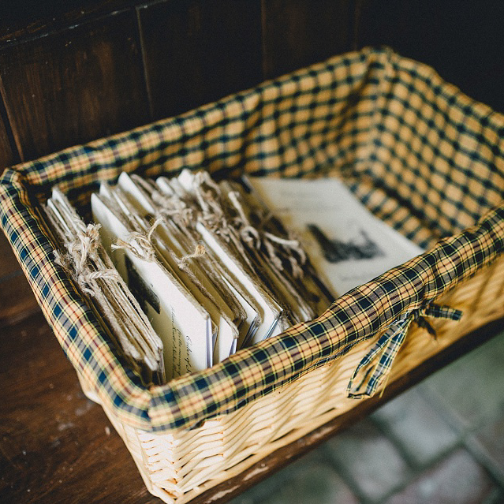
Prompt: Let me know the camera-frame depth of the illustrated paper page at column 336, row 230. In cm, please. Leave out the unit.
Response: 53

